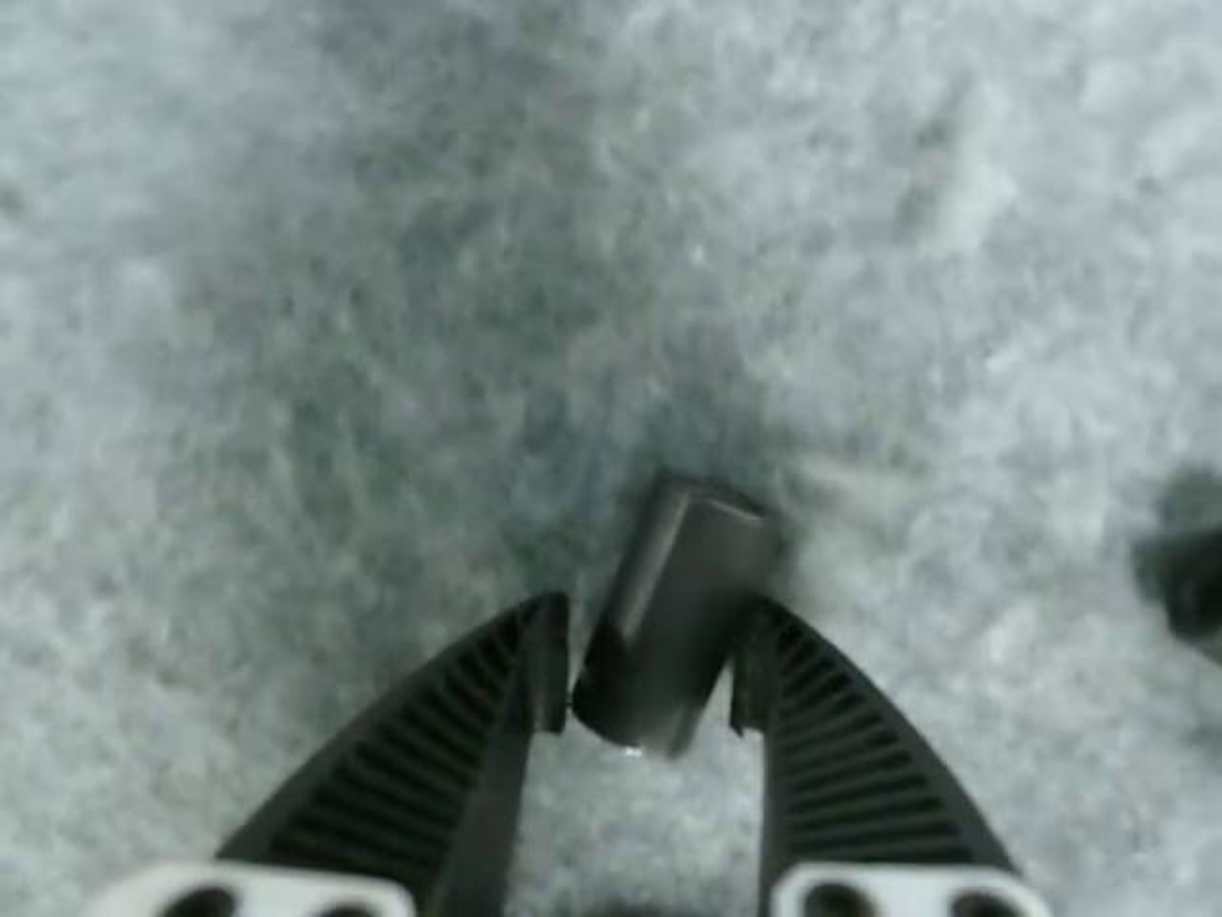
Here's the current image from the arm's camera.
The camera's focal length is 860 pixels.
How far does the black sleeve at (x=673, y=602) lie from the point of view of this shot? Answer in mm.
Roughly 108 mm from the viewpoint.

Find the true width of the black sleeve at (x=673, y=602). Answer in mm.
Looks like 17 mm.

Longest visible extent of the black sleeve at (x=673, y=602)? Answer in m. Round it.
Around 0.04 m, longest side.

